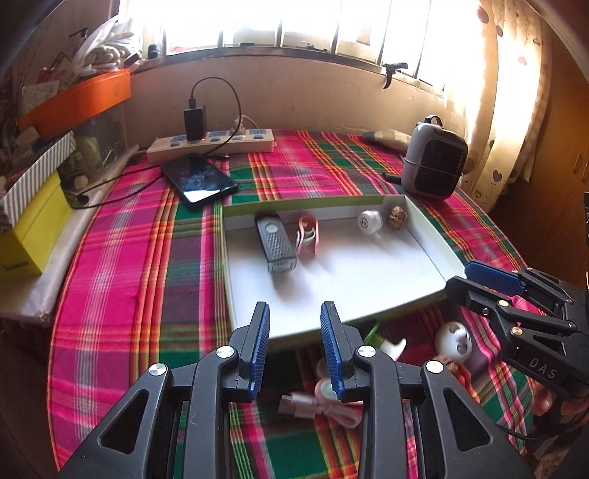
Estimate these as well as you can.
Q: Which has more distance from the camera: the phone @ [199, 181] or the power strip @ [210, 142]?
A: It would be the power strip.
Q: Which has more distance from the camera: the white panda toy @ [454, 341] or the walnut @ [398, 217]?
A: It would be the walnut.
Q: Which has more distance from the camera: the point at [396, 97] or the point at [158, 226]?
A: It would be the point at [396, 97].
Q: Which has more distance from the camera: the white cap @ [369, 221] or the grey heater @ [433, 162]?
A: It would be the grey heater.
Q: Which has more distance from the camera: the point at [326, 329] or the point at [204, 250]?
A: It would be the point at [204, 250].
Q: Which has more distance from the camera: the black bike light @ [275, 243] or the point at [327, 175]?
A: It would be the point at [327, 175].
Q: Please compute the straight-line distance between the black bike light @ [275, 243] and the grey heater @ [433, 162].
A: Approximately 29.4 centimeters.
